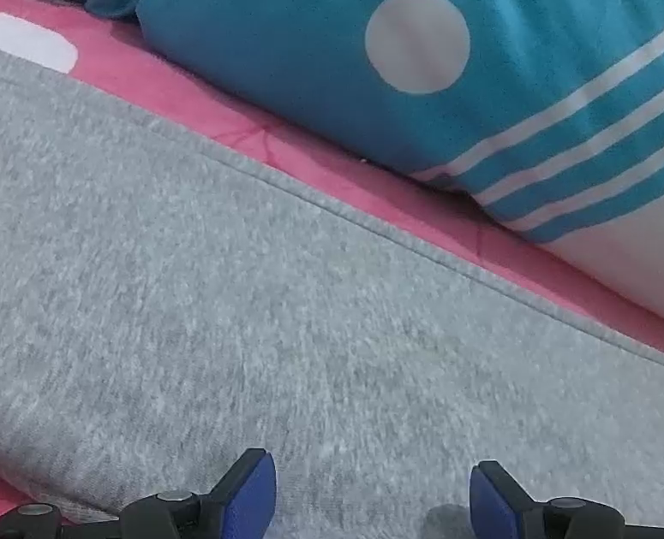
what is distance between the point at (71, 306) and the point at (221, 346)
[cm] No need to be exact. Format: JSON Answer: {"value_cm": 5}
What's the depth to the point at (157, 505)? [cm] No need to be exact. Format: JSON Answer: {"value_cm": 10}
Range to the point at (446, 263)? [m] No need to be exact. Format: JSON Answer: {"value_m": 0.30}
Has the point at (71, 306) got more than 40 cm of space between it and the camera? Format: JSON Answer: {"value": false}
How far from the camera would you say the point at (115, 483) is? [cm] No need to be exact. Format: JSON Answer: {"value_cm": 12}
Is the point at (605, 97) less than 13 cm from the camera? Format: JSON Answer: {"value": false}
